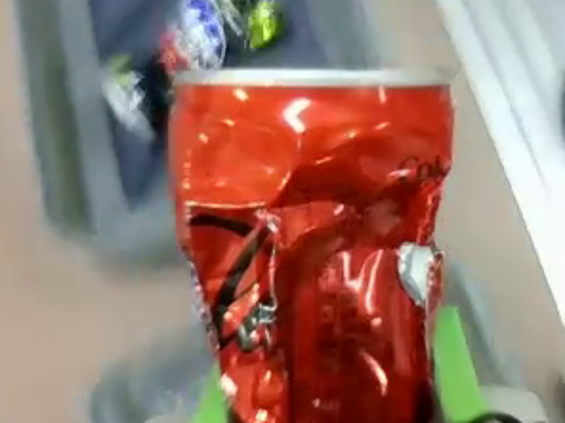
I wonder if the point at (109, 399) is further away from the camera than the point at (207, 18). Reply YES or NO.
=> NO
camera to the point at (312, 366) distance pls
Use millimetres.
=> 122 mm
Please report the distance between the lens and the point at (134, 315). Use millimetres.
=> 461 mm
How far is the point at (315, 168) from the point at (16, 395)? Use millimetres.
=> 424 mm
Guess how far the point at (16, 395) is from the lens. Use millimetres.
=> 462 mm
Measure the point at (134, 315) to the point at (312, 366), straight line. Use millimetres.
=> 359 mm
